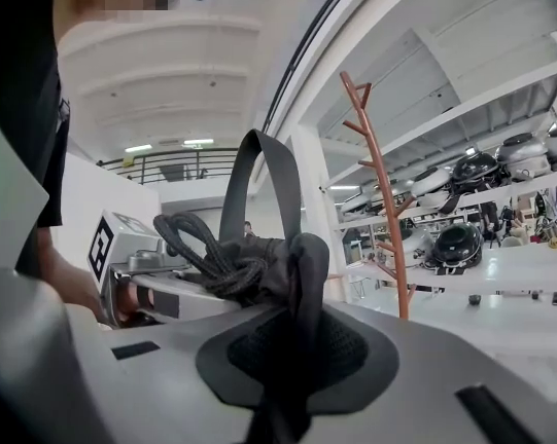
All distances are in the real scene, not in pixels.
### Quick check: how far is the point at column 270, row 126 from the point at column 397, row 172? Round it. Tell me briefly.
Just about 1.9 metres.

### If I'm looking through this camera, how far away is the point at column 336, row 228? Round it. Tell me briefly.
1.5 metres from the camera.

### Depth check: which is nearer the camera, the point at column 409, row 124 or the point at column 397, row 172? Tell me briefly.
the point at column 397, row 172

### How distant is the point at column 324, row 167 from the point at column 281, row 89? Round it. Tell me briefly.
Somewhere around 1.9 metres.

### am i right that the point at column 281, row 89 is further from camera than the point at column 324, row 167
yep

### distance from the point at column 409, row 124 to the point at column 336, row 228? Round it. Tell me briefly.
I'd say 2.4 metres.

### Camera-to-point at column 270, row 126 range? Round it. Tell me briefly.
Estimated at 2.2 metres.

